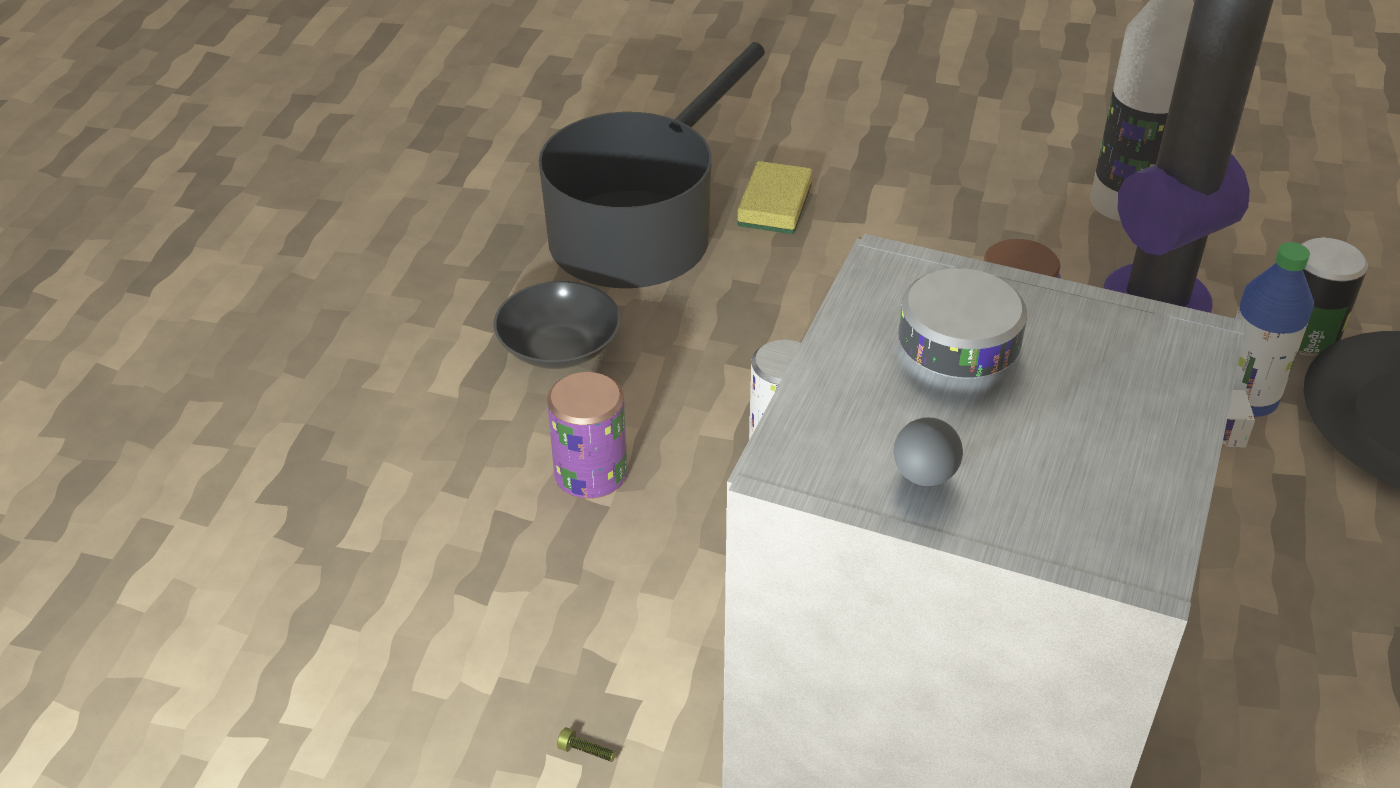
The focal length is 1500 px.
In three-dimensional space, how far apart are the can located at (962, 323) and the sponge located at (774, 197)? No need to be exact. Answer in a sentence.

The distance is about 3 ft.

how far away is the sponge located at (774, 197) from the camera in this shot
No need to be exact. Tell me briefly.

About 6 ft from the camera.

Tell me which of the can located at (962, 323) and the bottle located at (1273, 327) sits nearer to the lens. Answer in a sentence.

The can is closer to the camera.

